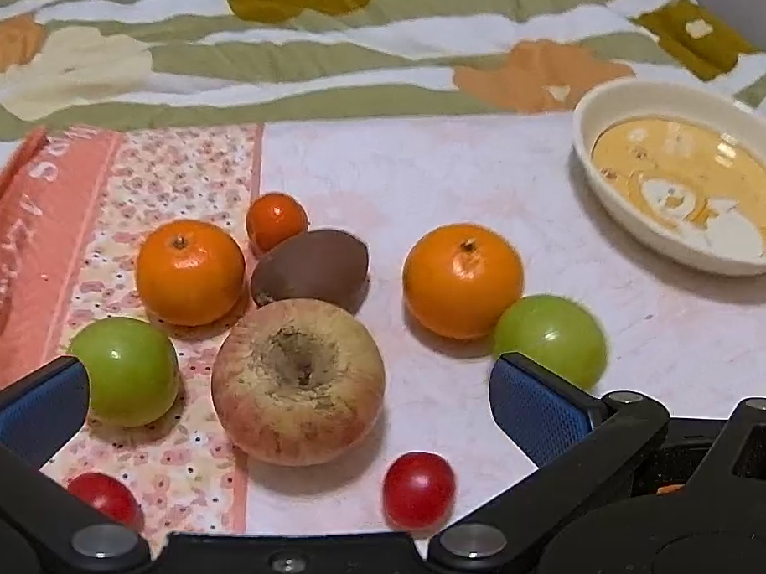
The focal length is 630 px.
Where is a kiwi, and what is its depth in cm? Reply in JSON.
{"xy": [310, 266], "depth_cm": 31.3}
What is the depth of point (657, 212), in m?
0.358
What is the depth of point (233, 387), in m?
0.238
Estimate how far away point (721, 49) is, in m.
0.807
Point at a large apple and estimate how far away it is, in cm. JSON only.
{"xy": [297, 381], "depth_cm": 23.8}
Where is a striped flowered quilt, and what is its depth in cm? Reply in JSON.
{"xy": [300, 15], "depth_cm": 95.1}
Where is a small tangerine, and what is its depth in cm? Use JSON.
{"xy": [276, 220], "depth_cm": 34.6}
